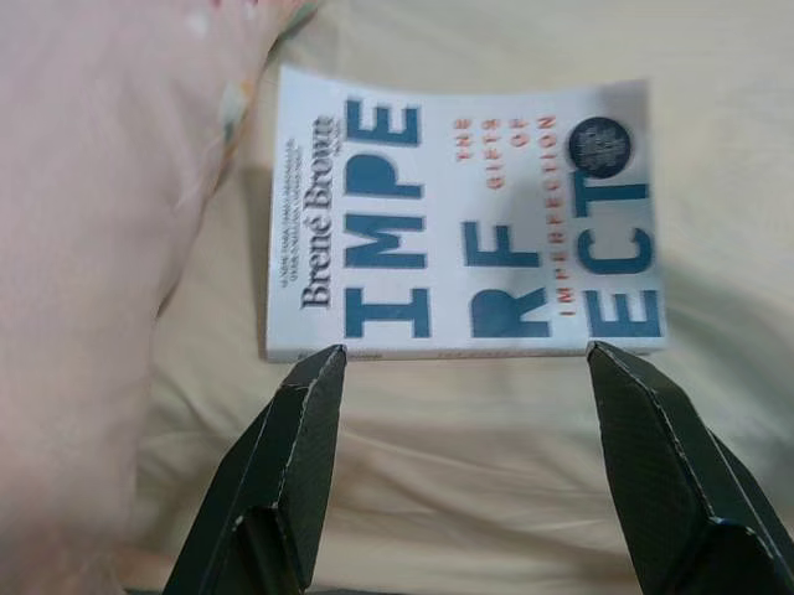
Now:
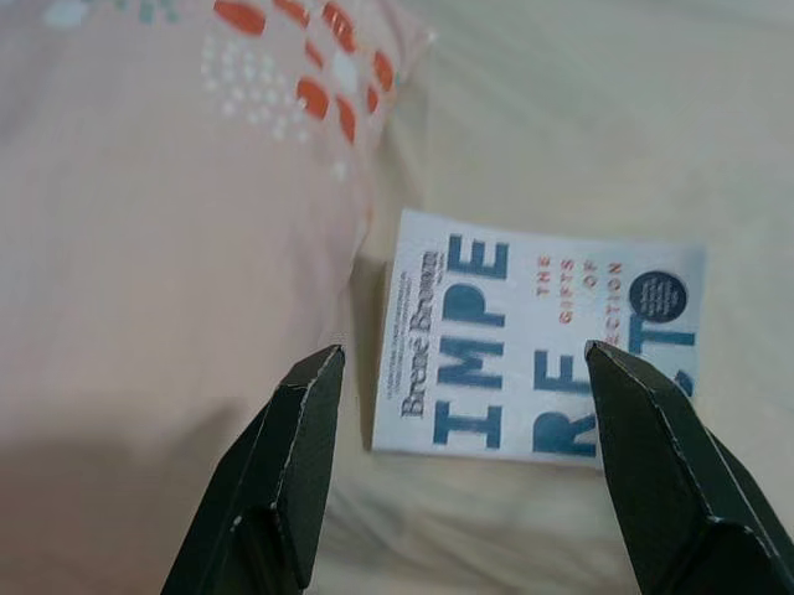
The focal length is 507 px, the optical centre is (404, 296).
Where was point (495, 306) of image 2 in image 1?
[409, 176]
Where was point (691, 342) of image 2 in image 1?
[644, 195]
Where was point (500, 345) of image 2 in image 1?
[419, 219]
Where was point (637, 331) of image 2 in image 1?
[580, 190]
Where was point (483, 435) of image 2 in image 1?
[408, 322]
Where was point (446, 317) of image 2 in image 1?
[349, 192]
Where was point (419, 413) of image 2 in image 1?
[325, 302]
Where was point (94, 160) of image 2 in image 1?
out of view
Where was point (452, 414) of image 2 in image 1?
[366, 301]
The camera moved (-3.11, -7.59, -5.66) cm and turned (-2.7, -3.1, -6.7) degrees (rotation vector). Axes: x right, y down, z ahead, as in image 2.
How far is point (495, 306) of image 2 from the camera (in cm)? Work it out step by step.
Match in image 1: (409, 176)
Lens distortion: small
Without the rotation = (409, 176) rotated by (2.7, 3.1, 6.7) degrees = (452, 153)
Parallax in y = 153 - 306 = -153 px
Pixels from centre = 153 - 296 = -143 px
Depth = (focal length * move down - pixels from centre * move ahead) / parallax = (507 * (-7.59) - (-143) * (-5.66)) / (-153) = (-3848.13 - 809.38) / (-153) = -4657.51 / (-153) = 30.4 cm
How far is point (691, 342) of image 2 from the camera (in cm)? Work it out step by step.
Match in image 1: (644, 195)
Lens distortion: small
Without the rotation = (644, 195) rotated by (2.7, 3.1, 6.7) degrees = (693, 198)
Parallax in y = 198 - 342 = -144 px
Pixels from centre = 198 - 296 = -98 px
Depth = (focal length * move down - pixels from centre * move ahead) / parallax = (507 * (-7.59) - (-98) * (-5.66)) / (-144) = (-3848.13 - 554.68) / (-144) = -4402.81 / (-144) = 30.6 cm
